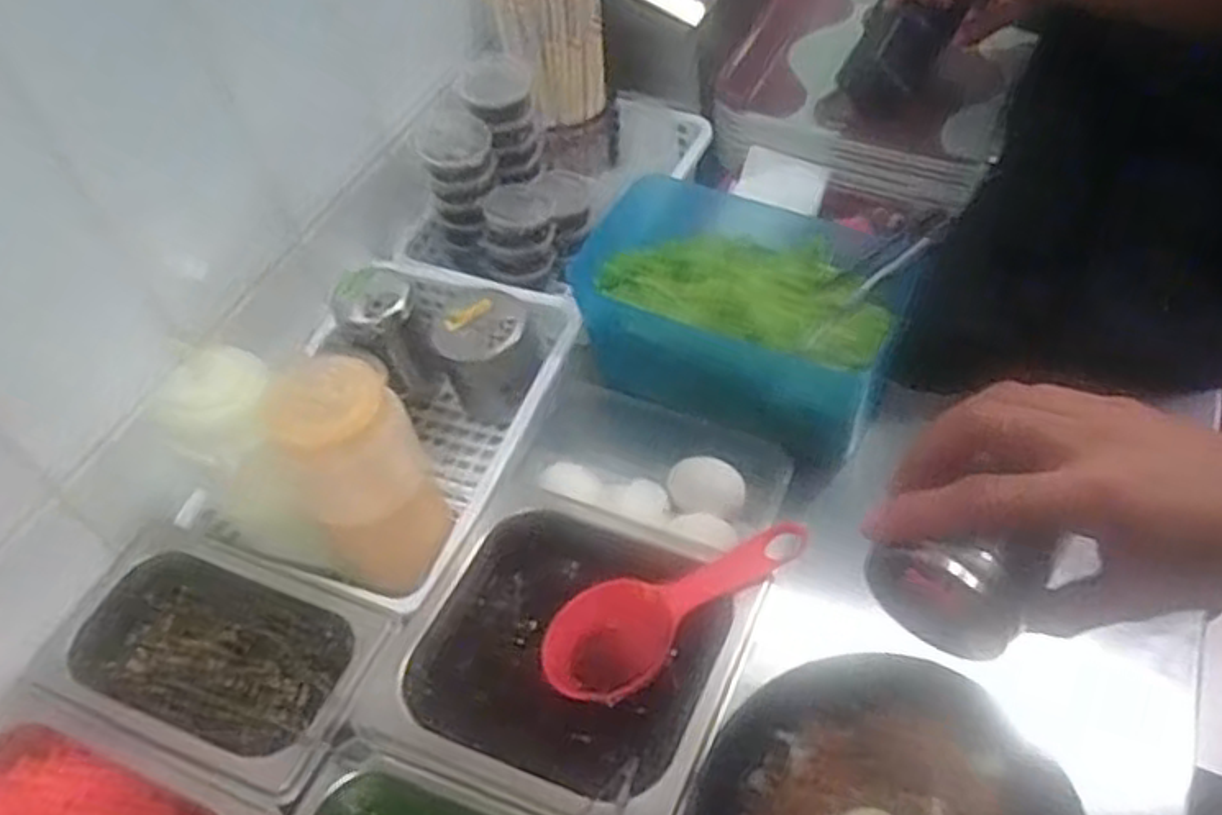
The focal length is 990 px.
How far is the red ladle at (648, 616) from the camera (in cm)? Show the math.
Edge pixels: (579, 701), (788, 521)
True size ≈ 15.2 cm
Apparent size = √((788 − 579)² + (701 − 521)²) = 276 px
Depth = focal length × true size / apparent size = 990 × 15.2 / 276 = 54.5 cm
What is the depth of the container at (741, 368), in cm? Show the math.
Edge pixels: (572, 256), (880, 376)
True size ≈ 22.2 cm
Apparent size = √((880 − 572)² + (376 − 256)²) = 331 px
Depth = focal length × true size / apparent size = 990 × 22.2 / 331 = 66.4 cm
